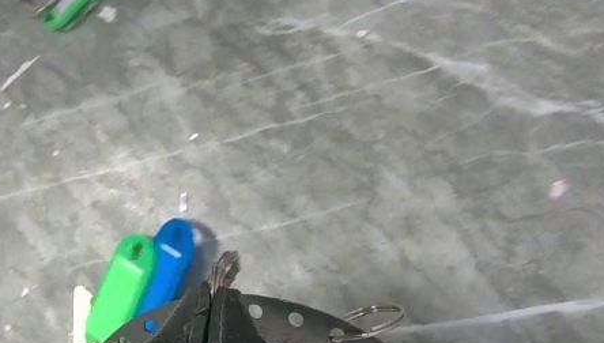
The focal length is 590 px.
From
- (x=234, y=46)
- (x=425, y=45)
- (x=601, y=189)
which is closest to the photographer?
(x=601, y=189)

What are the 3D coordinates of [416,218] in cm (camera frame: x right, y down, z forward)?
(3.6, 1.5, 19.1)

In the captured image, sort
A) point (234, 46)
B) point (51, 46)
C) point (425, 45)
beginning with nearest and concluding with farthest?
1. point (425, 45)
2. point (234, 46)
3. point (51, 46)

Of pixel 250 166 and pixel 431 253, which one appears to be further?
pixel 250 166

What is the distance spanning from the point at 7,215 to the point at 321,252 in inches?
5.43

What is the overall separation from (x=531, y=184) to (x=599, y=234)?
0.02 meters

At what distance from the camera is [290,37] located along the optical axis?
214 mm

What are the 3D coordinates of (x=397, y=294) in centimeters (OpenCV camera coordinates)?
(3.0, 3.9, 18.8)

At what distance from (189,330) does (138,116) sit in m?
0.14

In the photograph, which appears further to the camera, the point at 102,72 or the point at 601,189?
the point at 102,72

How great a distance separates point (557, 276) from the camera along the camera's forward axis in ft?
0.58

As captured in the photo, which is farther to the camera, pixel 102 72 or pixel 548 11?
pixel 102 72

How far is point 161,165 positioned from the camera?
22.0 centimetres

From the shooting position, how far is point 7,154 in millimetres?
243

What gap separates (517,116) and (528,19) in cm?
3.0

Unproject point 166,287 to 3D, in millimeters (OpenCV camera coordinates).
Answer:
(-48, 41, 203)

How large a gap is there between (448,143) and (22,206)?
0.558 feet

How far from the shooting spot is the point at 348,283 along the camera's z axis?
0.19 m

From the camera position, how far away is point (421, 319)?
0.18m

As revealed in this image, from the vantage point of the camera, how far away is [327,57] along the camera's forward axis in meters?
0.21

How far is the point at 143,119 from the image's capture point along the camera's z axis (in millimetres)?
226

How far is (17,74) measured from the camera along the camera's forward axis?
0.25 m

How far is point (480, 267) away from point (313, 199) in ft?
0.19
